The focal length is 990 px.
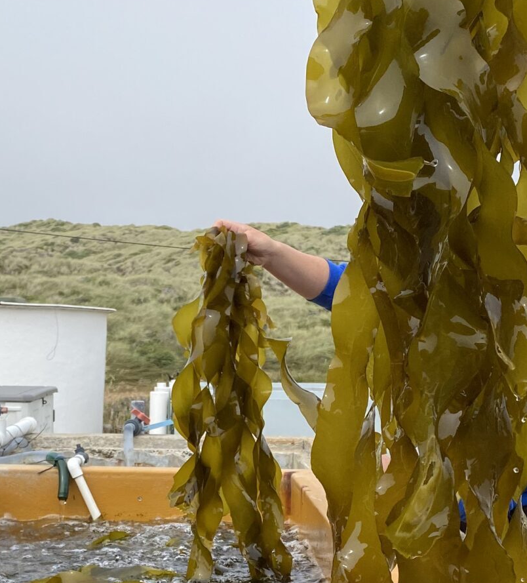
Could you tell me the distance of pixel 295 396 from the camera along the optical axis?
1.85m

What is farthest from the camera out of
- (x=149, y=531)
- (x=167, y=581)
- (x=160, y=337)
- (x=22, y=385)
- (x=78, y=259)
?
(x=78, y=259)

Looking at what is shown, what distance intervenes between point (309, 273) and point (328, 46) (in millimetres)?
1509

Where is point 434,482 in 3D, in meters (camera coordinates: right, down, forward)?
(0.20, 0.22, 1.15)

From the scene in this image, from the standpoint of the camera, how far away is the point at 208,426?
2779 mm

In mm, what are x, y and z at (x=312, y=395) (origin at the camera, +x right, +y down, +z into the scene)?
(90, 195, 1855)

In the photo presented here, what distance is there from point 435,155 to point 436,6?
0.16 metres

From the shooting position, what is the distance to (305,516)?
11.1 feet

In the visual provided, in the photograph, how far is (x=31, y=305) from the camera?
26.8ft

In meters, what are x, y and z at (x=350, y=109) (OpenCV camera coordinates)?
(0.10, -0.20, 1.14)

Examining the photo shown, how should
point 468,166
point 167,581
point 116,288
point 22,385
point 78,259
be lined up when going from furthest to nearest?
point 78,259, point 116,288, point 22,385, point 167,581, point 468,166

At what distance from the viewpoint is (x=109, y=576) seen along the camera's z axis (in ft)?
9.27

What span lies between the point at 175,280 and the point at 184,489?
29757 millimetres

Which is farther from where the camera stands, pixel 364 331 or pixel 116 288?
pixel 116 288

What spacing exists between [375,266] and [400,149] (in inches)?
6.3

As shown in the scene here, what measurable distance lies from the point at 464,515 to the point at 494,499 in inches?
2.1

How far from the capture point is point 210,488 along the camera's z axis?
2.76 m

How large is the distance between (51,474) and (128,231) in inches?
1570

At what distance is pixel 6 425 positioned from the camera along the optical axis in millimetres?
4847

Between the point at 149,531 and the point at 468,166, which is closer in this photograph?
the point at 468,166

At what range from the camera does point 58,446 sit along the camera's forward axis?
15.8 ft

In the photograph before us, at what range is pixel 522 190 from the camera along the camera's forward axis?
4.00 feet

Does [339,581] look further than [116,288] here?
No
